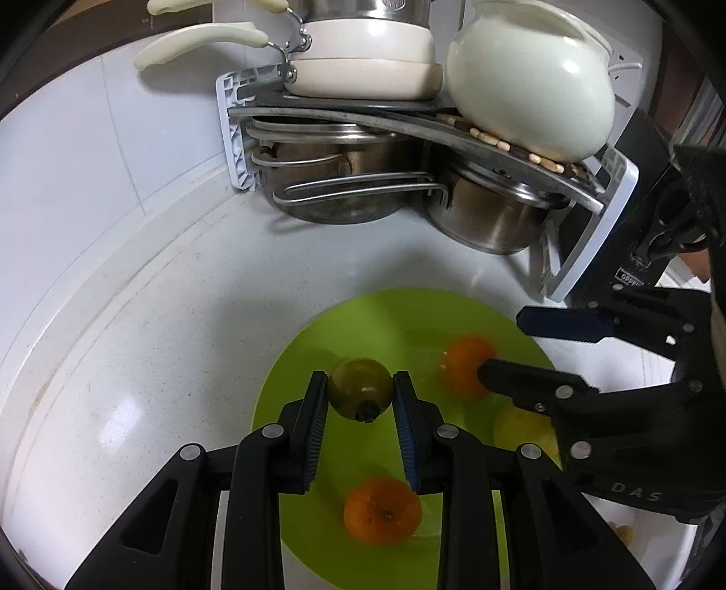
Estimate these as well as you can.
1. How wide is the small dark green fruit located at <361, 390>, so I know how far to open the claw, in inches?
1.0 in
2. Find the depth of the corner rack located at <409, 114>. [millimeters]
196 mm
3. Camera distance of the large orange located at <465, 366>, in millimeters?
158 mm
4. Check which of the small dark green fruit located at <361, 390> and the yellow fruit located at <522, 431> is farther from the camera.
The yellow fruit
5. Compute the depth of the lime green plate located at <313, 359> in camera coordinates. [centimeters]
18.0 cm
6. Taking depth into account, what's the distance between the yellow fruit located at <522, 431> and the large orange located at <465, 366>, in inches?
2.1 in
